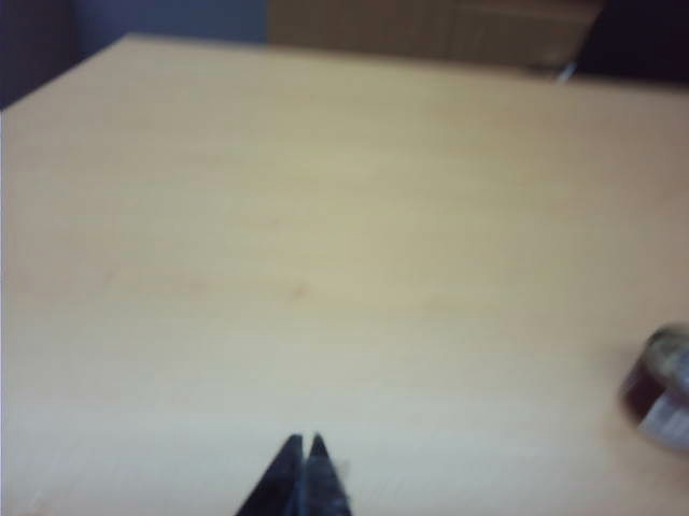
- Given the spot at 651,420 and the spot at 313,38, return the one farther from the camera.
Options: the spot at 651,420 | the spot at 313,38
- the spot at 313,38
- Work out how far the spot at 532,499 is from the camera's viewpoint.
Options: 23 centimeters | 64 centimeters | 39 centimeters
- 23 centimeters
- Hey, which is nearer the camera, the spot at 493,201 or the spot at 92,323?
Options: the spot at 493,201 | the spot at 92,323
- the spot at 92,323
